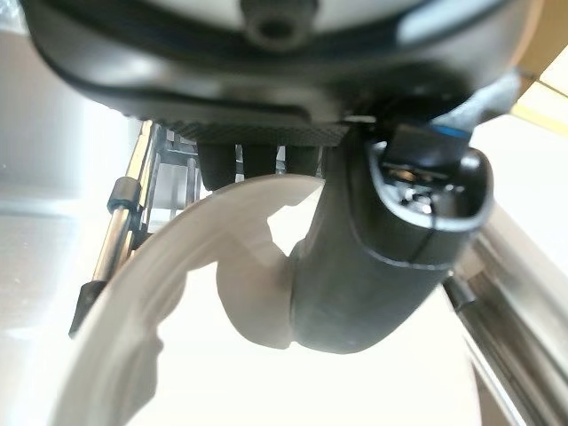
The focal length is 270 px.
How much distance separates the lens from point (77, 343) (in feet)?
0.252

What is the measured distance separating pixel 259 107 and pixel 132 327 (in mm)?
80

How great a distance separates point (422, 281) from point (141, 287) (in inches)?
3.37

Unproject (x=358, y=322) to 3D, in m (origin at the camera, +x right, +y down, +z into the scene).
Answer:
(0.016, 0.025, 0.070)

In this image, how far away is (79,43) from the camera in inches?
1.72

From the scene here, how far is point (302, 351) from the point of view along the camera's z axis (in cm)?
10.4

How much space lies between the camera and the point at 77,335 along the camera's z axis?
0.258 ft

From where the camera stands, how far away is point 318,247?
2.67 inches

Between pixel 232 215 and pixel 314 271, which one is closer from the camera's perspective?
pixel 314 271

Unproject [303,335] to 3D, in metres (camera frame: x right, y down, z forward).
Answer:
(0.002, 0.036, 0.088)

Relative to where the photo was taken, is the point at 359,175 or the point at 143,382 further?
the point at 143,382

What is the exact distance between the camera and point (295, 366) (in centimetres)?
10.2

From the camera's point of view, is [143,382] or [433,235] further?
[143,382]

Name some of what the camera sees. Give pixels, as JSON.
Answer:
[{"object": "plate", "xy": [265, 372]}]

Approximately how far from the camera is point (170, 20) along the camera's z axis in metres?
0.041

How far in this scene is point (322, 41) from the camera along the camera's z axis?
0.045m

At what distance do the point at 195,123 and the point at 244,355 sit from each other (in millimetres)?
81

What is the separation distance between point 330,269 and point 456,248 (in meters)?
0.027
